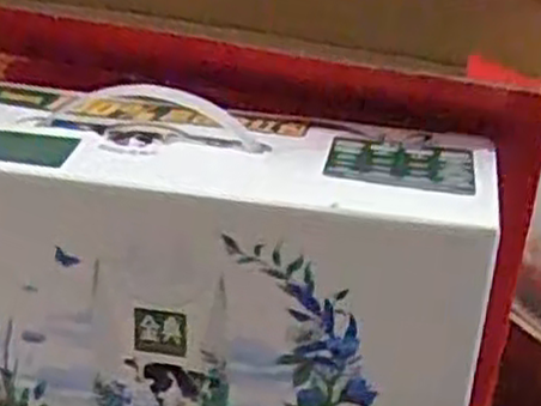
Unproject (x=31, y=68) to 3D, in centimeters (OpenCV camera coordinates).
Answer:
(-13.8, -7.7, 54.2)

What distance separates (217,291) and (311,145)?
0.279 ft

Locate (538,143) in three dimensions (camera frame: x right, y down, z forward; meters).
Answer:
(0.129, -0.029, 0.442)

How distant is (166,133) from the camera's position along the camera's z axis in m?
0.444

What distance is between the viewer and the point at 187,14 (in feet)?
1.985

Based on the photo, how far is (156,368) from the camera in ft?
1.412

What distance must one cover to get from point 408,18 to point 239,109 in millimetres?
161

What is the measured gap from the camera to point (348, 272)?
391 mm

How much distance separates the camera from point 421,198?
1.277ft

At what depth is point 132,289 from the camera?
1.356ft

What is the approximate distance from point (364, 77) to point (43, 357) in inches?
7.88

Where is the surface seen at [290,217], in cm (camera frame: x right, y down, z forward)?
(0.8, 0.6, 38.2)

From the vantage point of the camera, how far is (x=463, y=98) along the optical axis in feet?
1.397

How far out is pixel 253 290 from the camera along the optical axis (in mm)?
402

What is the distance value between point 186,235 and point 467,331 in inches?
5.03

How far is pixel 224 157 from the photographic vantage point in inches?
16.29

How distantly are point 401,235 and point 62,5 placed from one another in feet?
1.124
